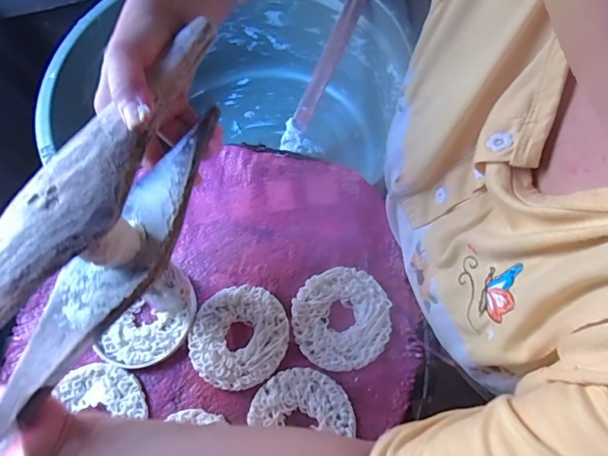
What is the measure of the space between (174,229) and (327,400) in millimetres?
170

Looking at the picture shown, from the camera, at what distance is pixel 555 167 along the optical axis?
0.218 metres

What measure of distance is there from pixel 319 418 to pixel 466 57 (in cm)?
26.5

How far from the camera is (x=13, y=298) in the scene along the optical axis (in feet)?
0.721

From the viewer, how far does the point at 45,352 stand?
262mm

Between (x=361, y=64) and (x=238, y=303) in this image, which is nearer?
(x=238, y=303)

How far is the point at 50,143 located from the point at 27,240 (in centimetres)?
27.2

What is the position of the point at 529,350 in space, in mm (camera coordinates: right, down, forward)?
(113, 62, 220)

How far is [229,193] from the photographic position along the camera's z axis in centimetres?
41.2

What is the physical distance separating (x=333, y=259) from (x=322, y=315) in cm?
5.0

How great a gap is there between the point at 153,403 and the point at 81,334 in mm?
106

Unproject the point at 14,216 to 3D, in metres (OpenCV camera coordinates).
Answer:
(-0.159, -0.006, 0.240)

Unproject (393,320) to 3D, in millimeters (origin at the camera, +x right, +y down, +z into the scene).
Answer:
(72, 74, 352)

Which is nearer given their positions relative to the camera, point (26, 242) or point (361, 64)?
point (26, 242)

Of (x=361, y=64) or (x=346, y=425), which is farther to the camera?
(x=361, y=64)

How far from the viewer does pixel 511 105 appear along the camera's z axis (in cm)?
23.4

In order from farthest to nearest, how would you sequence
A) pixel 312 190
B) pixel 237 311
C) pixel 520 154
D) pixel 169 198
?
pixel 312 190 → pixel 237 311 → pixel 169 198 → pixel 520 154

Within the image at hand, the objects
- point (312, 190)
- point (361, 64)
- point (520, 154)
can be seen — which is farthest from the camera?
point (361, 64)

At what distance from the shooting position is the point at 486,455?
186mm

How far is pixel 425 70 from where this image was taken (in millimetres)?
302

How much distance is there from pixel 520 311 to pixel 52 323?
0.270m

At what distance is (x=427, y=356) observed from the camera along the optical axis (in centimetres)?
34.2

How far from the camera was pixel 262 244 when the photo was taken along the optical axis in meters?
0.389
